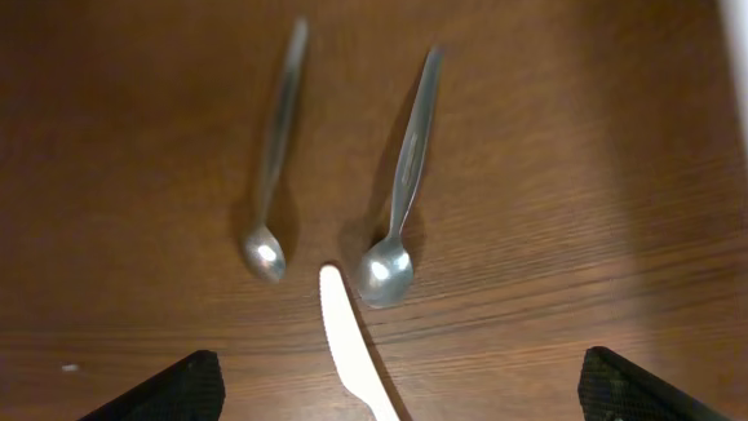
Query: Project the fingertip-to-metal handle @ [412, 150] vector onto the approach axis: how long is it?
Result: 13.0 cm
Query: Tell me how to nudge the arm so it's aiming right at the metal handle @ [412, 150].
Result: 0.5 cm to the right, 1.3 cm up
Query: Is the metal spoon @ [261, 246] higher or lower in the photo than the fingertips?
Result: higher
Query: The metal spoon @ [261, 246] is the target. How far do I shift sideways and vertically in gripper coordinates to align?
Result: 7.9 cm to the left, 4.2 cm down
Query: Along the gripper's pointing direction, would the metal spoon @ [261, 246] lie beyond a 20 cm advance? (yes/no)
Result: no
